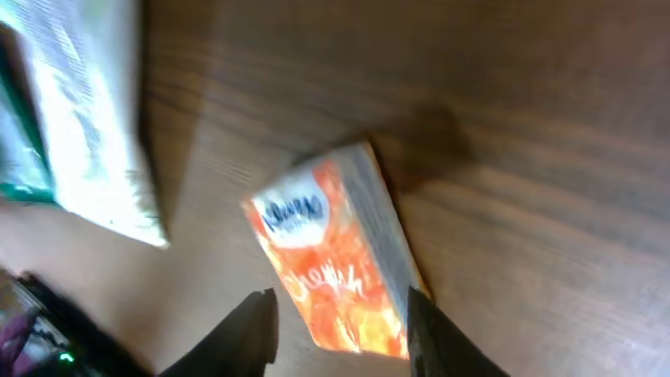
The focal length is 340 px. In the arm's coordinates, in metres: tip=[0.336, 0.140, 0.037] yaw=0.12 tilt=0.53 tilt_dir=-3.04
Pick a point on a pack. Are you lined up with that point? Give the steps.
Pack: pixel (335, 263)
Where the gripper would land: (374, 259)
Offset right in the picture ≈ -0.015 m
Offset up in the picture ≈ -0.005 m
Picture right, in the arm's axes = (cos(yaw), sin(yaw)) = (cos(0.12), sin(0.12)) = (0.993, 0.120)
Picture up, in the arm's axes = (-sin(yaw), cos(yaw)) = (-0.120, 0.993)
Move = offset right × picture right + offset up × picture up = -0.015 × (0.993, 0.120) + (-0.005) × (-0.120, 0.993) = (-0.014, -0.007) m
New position = tip + move = (0.336, 0.140) + (-0.014, -0.007) = (0.322, 0.133) m
Length of the move = √((-0.014)² + (-0.007)²) = 0.016 m
Lined up (within 0.02 m)? 0.016 < 0.02, so yes
